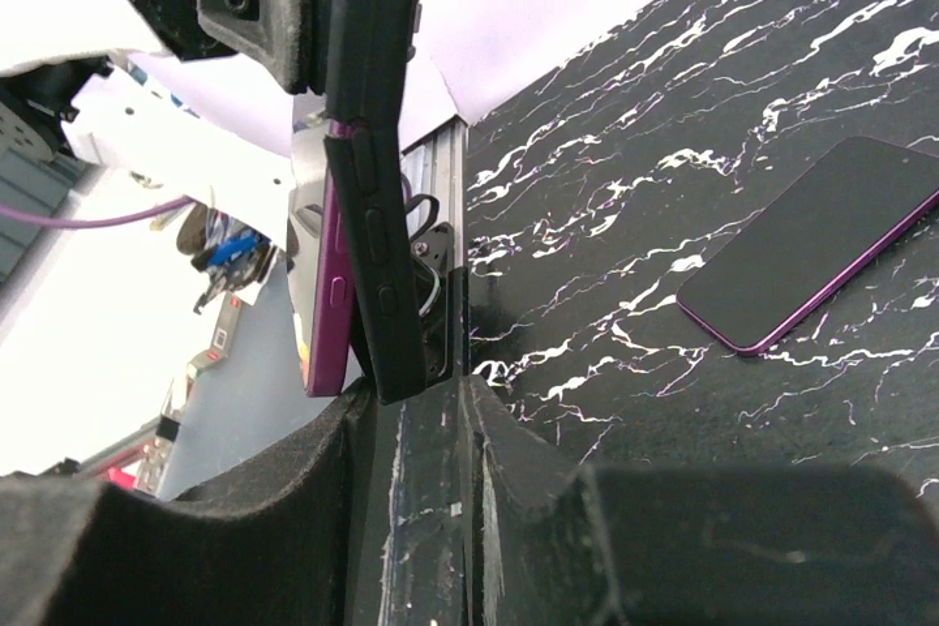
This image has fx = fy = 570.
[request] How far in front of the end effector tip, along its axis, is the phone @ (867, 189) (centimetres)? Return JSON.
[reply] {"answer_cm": 17.3}
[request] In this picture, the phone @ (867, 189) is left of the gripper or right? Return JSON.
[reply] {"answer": "right"}
